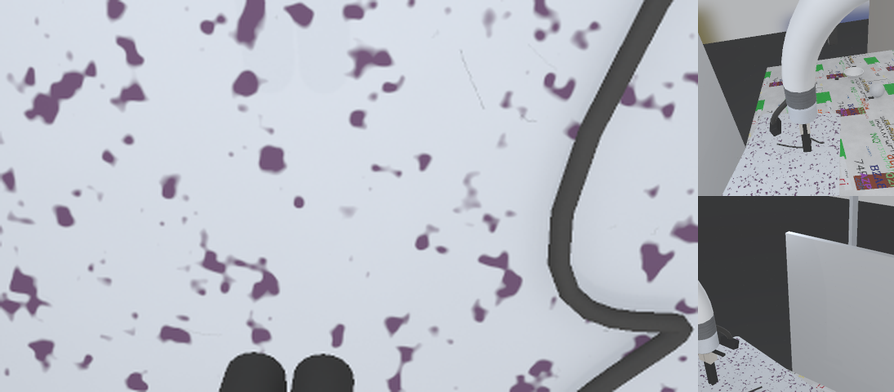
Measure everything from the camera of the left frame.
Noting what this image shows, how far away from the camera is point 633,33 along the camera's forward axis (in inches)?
4.84

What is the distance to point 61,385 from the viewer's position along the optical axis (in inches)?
6.24

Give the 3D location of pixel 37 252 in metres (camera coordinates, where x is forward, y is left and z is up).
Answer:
(0.145, 0.075, -0.014)

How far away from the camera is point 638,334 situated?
0.151m

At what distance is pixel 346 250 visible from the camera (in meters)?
0.144

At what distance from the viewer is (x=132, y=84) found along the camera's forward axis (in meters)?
0.131

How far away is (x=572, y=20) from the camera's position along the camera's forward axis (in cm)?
12.6

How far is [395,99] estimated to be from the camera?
132mm

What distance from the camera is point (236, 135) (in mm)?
135

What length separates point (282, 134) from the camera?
135 mm

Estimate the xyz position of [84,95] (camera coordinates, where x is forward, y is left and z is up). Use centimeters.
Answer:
(13.2, 5.8, 2.2)

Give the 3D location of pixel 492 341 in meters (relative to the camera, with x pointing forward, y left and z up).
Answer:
(0.153, -0.036, -0.036)
